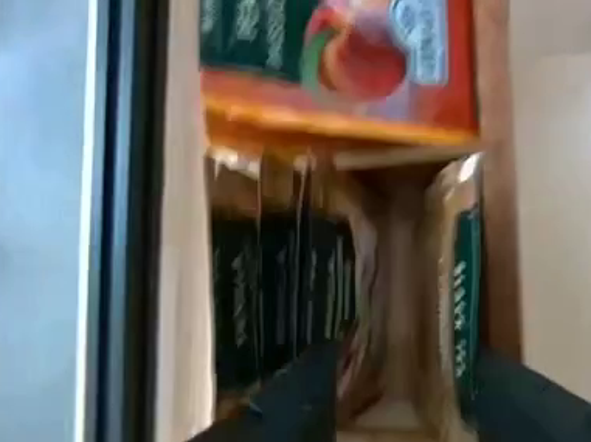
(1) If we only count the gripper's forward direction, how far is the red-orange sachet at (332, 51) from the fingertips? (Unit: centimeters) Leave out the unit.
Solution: 3.5
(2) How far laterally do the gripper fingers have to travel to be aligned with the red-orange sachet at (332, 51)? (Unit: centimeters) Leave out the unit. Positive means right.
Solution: -1.8
